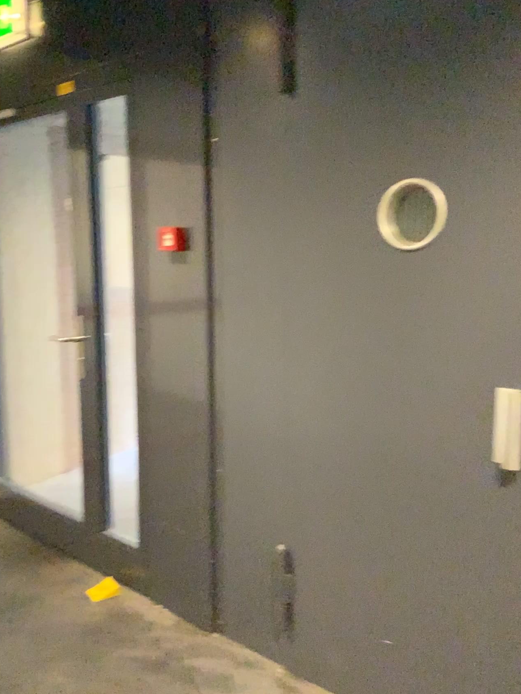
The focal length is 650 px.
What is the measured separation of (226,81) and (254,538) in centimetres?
159

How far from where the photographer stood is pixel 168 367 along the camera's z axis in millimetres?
2485

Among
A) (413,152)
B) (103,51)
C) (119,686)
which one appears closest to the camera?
(413,152)

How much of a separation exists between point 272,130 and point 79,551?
211 centimetres

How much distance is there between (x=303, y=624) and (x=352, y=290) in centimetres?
115

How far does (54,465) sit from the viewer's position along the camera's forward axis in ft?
13.1

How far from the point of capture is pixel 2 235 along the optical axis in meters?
3.79

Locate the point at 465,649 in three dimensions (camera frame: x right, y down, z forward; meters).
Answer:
(0.57, 0.85, 1.83)

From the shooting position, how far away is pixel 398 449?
191 centimetres

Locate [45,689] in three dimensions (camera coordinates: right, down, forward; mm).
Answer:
(-718, 1143, 2201)

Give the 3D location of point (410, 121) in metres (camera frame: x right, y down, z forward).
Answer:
(0.41, -0.61, 1.77)

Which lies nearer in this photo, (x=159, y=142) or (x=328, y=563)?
(x=328, y=563)

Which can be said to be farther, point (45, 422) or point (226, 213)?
point (45, 422)

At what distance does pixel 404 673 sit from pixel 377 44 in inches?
72.3

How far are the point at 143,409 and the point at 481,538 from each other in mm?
1329

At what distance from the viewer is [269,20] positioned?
2044 mm

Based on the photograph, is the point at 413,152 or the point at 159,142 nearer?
the point at 413,152

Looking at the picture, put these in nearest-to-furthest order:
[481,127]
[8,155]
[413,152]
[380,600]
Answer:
[481,127] < [413,152] < [380,600] < [8,155]

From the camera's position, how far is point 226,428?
2369 millimetres

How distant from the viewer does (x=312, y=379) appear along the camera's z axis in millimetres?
2086

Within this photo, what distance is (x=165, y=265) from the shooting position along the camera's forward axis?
2425 millimetres

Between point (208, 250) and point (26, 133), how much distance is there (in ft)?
6.68

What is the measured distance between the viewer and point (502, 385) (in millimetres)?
1678
